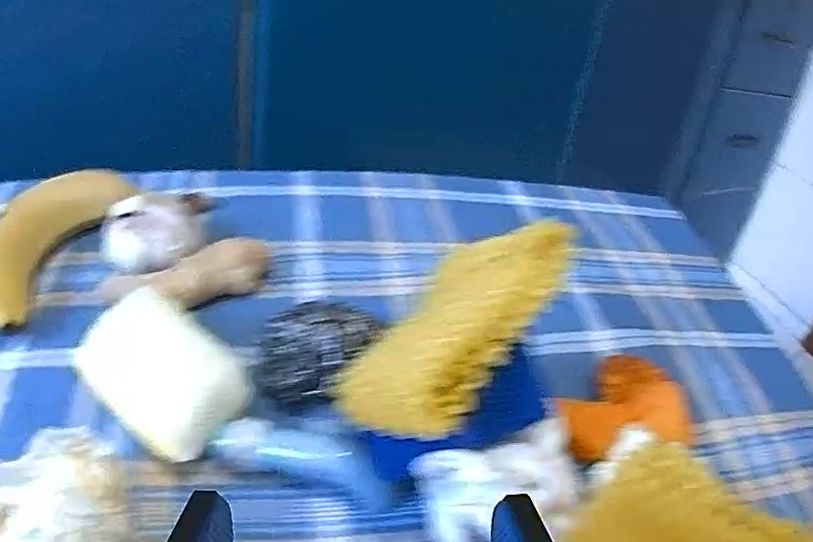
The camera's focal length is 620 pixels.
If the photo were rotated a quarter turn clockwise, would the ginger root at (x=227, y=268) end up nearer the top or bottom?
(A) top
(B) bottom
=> A
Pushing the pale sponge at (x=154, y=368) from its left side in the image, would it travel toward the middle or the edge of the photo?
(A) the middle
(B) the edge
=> A
